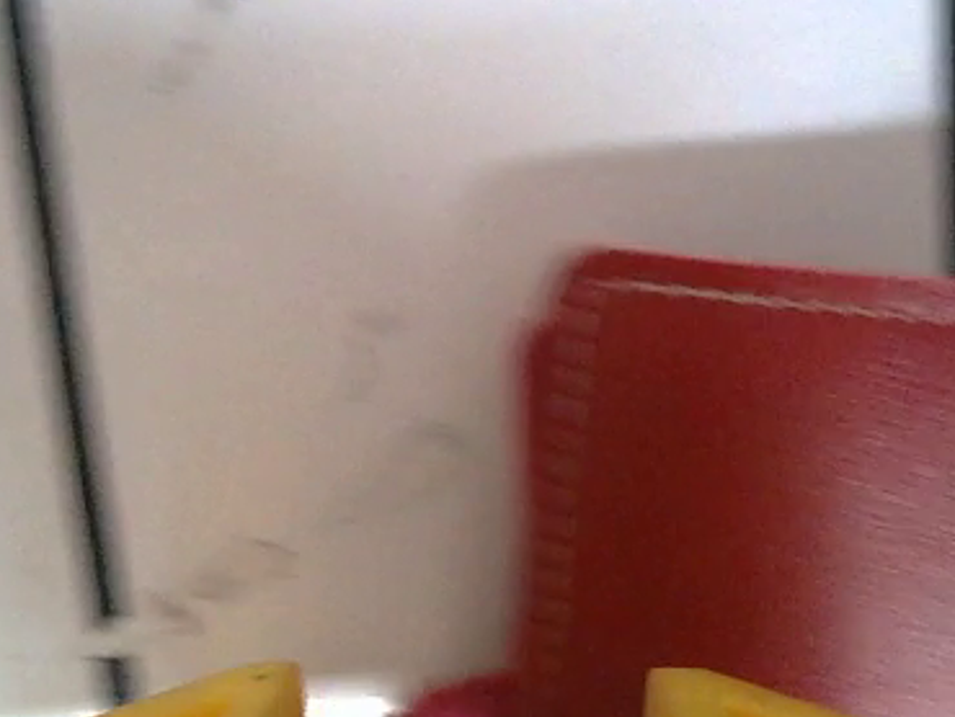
- can u tell if the small red folding card holder located at (858, 493) is left or right of gripper
= right
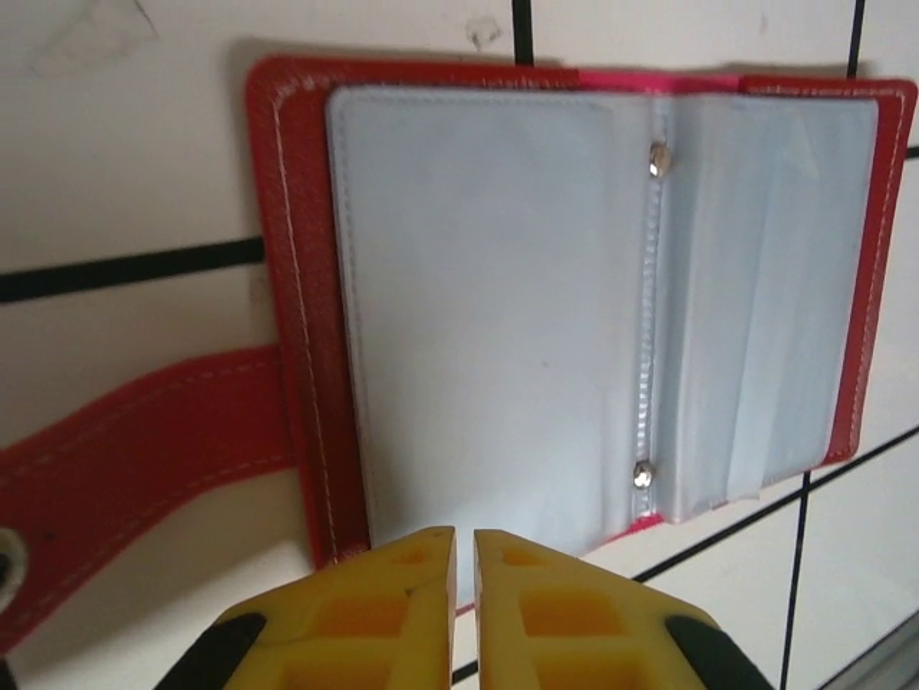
- can u tell if the wallet located at (579, 295) is left or right of gripper
= right
